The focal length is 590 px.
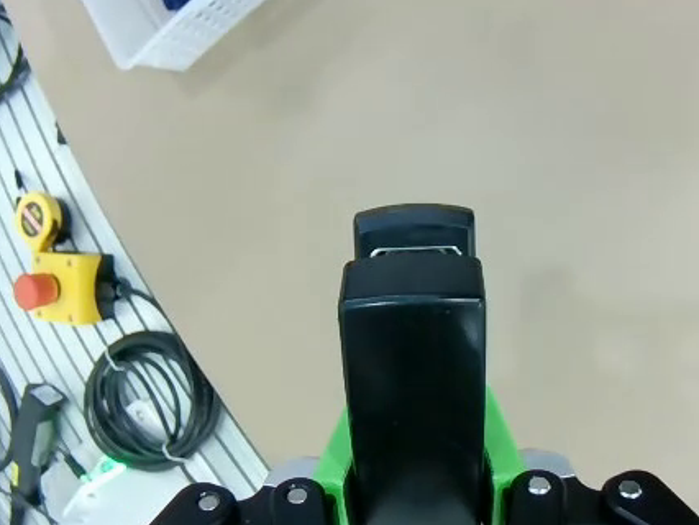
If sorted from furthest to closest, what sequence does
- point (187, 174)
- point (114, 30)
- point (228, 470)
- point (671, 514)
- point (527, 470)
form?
point (228, 470), point (187, 174), point (114, 30), point (527, 470), point (671, 514)

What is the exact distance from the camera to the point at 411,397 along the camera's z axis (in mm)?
116

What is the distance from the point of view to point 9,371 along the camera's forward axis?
0.682 meters

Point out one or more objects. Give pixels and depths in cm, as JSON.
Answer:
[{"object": "small black stapler", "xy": [412, 373], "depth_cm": 11.4}]

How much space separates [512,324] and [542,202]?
82mm

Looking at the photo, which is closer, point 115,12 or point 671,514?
point 671,514

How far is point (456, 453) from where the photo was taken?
0.390 ft

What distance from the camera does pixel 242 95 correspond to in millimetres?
420

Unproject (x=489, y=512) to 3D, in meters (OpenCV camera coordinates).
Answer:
(0.031, 0.057, 0.125)

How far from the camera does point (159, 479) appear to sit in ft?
1.920

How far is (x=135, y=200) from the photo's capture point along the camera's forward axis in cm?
45.3

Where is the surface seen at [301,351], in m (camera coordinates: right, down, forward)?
(-0.035, 0.064, 0.425)

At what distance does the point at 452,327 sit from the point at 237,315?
1.125ft

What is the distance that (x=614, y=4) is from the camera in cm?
34.2

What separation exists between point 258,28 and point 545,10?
0.671ft

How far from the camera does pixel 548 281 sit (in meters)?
0.372

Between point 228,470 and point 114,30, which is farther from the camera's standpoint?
point 228,470

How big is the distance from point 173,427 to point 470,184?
0.409 meters
